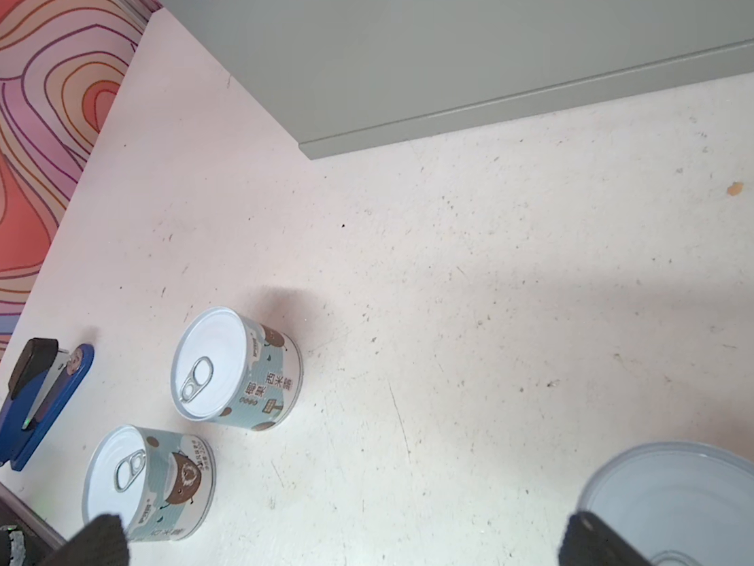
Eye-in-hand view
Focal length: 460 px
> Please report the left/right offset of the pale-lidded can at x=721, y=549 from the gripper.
right by 5 inches
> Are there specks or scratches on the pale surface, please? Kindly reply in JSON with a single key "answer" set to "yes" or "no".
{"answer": "yes"}
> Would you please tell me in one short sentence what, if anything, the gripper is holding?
The gripper does not appear to be holding anything.
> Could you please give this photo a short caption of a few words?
Cans and a blue stapler
